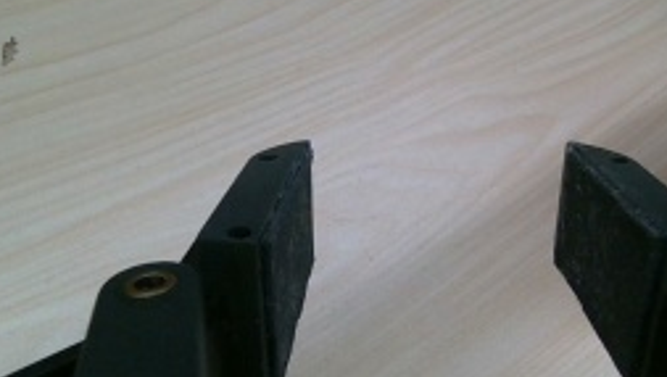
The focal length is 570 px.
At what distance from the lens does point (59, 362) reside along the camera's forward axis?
76 millimetres

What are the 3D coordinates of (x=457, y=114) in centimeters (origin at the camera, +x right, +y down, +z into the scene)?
(5.6, -3.3, 25.1)

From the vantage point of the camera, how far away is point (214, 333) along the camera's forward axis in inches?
3.25

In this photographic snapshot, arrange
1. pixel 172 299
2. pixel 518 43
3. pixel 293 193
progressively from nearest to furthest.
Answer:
pixel 172 299 < pixel 293 193 < pixel 518 43

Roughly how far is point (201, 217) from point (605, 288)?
0.159 meters

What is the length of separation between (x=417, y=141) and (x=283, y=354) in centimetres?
16.6

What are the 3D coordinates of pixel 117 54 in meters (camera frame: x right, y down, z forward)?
(-0.091, -0.058, 0.257)

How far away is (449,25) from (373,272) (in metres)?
0.140

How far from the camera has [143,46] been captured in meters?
0.260

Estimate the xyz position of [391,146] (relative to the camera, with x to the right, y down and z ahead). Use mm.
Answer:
(25, -18, 240)

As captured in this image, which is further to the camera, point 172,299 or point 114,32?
point 114,32

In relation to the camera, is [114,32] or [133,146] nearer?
[133,146]

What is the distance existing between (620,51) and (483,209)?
0.426 ft

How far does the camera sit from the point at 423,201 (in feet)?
0.744

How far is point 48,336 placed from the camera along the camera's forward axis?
0.634 feet

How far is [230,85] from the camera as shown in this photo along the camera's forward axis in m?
0.252

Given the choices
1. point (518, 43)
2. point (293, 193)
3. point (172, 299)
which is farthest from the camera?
point (518, 43)

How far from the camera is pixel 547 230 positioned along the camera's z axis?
0.730ft

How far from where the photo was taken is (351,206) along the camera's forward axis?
0.224 metres

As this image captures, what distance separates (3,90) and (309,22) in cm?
13.0

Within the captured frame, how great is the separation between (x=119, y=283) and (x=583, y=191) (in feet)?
0.247

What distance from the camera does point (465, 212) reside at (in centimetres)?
22.6
